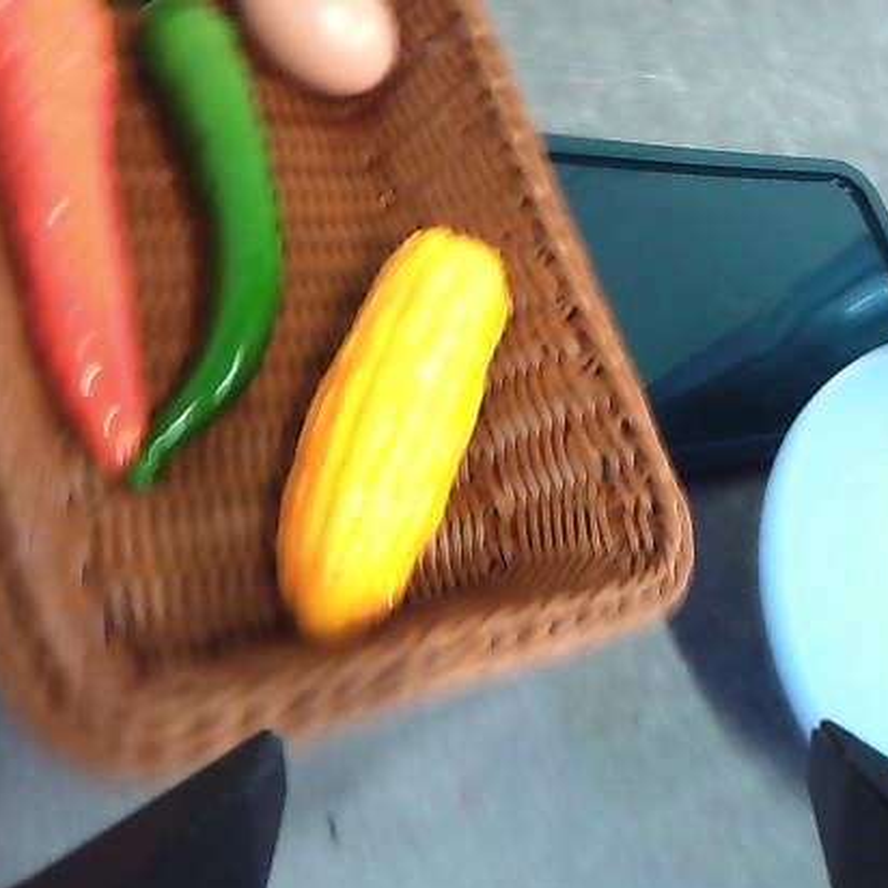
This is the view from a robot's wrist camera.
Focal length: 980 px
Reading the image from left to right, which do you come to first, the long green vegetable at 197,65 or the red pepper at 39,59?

the red pepper

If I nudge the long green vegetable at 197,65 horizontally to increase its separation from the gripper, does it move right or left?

left

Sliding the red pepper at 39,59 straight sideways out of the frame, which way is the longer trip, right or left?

right

